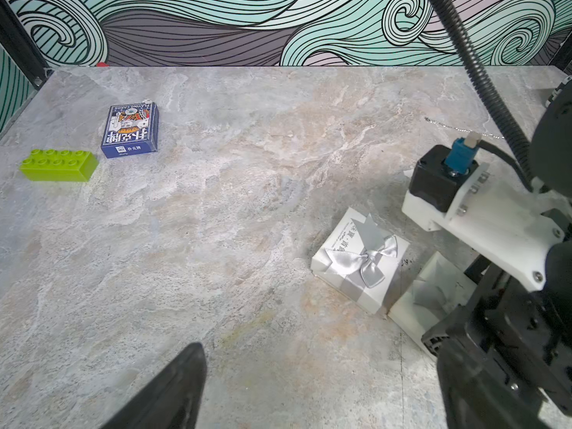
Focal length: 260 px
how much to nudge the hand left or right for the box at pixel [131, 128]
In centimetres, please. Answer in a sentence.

Measured sideways from the fingers, the position of the box at pixel [131, 128] is 25.8cm left.

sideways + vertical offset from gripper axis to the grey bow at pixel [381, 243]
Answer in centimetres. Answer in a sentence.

Aligning the claw with the grey bow at pixel [381, 243] in the tool frame takes 5.9cm right and 6.0cm down.

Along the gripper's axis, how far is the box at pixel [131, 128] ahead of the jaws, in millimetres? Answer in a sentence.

Along the gripper's pointing direction, the box at pixel [131, 128] lies ahead of the fingertips by 296mm.

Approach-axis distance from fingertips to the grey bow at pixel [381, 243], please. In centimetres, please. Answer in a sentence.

The forward offset of the grey bow at pixel [381, 243] from the gripper's fingertips along the tool axis is 14.8cm.

